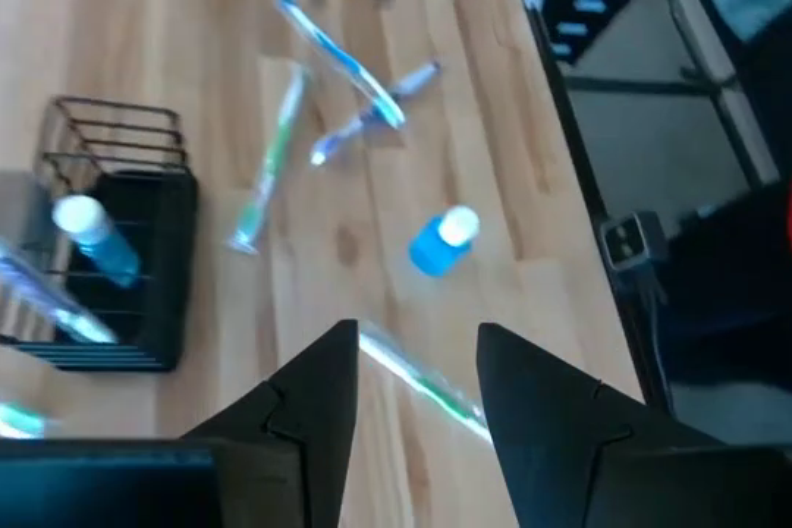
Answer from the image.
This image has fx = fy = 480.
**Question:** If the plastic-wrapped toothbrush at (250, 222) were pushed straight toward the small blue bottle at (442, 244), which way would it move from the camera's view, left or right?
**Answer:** Right.

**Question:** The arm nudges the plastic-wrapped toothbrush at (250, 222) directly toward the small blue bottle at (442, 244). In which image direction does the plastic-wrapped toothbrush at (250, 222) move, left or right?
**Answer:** Right.

